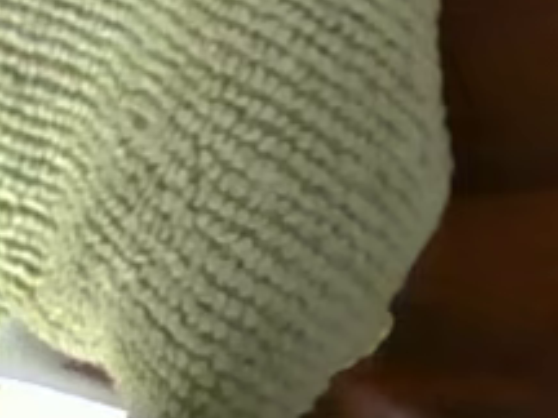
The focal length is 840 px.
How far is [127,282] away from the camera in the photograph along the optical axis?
0.083 m

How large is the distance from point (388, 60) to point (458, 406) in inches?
1.71

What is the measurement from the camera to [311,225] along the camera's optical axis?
0.269 feet

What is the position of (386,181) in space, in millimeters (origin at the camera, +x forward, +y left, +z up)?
(84, -10, 3)

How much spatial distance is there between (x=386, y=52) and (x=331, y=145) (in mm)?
10

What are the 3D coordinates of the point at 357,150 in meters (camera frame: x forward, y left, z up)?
(0.081, -0.007, 0.006)

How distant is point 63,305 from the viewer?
0.088m

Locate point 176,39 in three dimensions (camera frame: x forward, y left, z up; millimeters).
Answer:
(79, 10, 16)

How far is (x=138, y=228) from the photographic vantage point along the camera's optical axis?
8.3 centimetres

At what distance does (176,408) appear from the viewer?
3.14 inches

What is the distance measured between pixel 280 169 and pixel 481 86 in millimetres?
26

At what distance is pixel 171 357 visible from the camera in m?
0.081

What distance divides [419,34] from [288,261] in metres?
0.025

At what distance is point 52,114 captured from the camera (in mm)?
85

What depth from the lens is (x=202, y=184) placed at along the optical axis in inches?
3.18

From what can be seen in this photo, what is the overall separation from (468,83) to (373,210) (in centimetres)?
2.0

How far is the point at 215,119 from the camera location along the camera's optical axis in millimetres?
79
